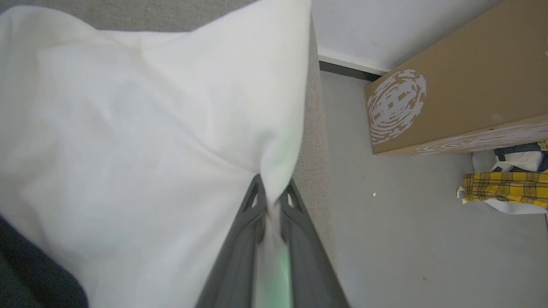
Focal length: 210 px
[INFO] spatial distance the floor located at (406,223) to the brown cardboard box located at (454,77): 0.466 m
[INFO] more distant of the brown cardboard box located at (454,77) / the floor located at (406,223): the floor
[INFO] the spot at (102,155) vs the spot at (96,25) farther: the spot at (96,25)
